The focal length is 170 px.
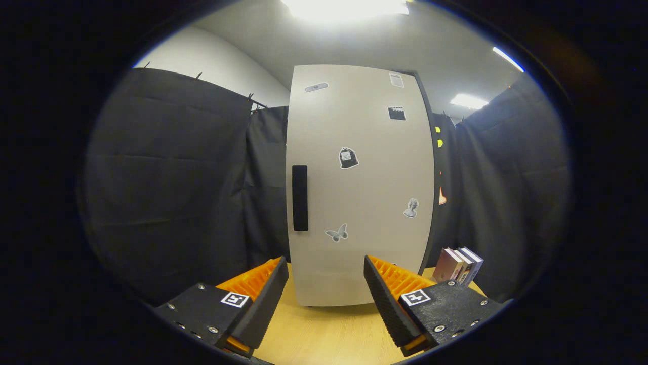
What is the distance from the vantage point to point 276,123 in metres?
1.091

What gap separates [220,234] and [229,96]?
104.1 centimetres

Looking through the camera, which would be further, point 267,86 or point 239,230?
point 267,86

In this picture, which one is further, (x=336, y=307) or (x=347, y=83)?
(x=336, y=307)

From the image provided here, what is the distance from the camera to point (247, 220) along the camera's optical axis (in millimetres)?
985

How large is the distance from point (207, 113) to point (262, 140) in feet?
1.540

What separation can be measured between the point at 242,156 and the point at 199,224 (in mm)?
586

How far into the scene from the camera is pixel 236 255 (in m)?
0.884

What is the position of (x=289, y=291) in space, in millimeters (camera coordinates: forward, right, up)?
(584, -173, -517)

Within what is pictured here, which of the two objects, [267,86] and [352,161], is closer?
[352,161]

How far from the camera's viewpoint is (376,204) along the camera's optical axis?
282 mm

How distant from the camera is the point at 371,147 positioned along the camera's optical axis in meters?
0.277

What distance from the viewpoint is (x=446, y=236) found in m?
0.995

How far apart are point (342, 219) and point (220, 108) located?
109.1cm

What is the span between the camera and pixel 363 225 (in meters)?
0.281

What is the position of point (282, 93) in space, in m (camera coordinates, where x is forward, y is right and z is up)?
(1.948, -0.666, 1.573)

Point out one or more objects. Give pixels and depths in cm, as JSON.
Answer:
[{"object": "cabinet", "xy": [359, 187], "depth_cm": 27.8}, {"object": "books", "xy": [458, 264], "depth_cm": 40.2}]

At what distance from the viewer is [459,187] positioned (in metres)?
1.031
